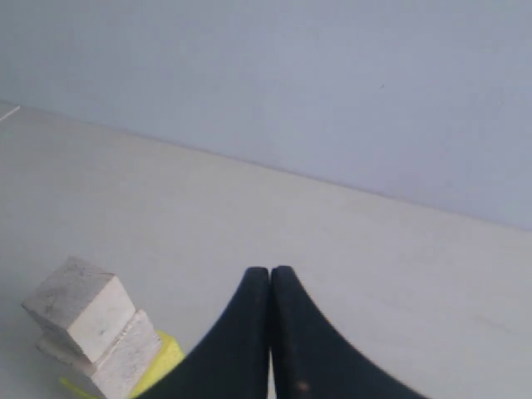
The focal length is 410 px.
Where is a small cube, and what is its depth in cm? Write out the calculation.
Pixel: (81, 307)
Opposite edges: (51, 275), (114, 338)
Apparent size = √((114 - 51)² + (338 - 275)²) = 89 px
Physical size ≈ 5.5 cm
Depth = focal length · physical size / apparent size = 410 · 5.5 / 89 = 25.3 cm
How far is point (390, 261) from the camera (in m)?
0.503
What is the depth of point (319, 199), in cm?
59.2
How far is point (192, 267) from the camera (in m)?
0.534
